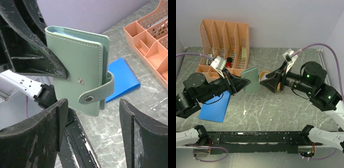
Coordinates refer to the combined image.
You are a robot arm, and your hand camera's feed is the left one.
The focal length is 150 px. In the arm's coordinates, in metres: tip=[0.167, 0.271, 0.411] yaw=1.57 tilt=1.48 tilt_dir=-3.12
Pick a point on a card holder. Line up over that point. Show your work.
Card holder: pixel (77, 66)
Spot straight below the gripper: (138, 160)
Error right in the picture ~ -0.016 m
Error up in the picture ~ 0.043 m
Picture right, in the arm's axes = (cos(yaw), sin(yaw)) = (cos(1.57), sin(1.57)) = (0.001, 1.000)
Picture up, in the arm's axes = (-sin(yaw), cos(yaw)) = (-1.000, 0.001)
Move = error right * picture right + error up * picture up = -0.016 * (0.001, 1.000) + 0.043 * (-1.000, 0.001) = (-0.043, -0.016) m
Goal = tip + move = (0.167, 0.271) + (-0.043, -0.016) = (0.124, 0.255) m
Distance to move = sqrt((-0.043)**2 + (-0.016)**2) = 0.046 m
Lined up before the move (within 0.02 m)? 0.046 >= 0.02, so no
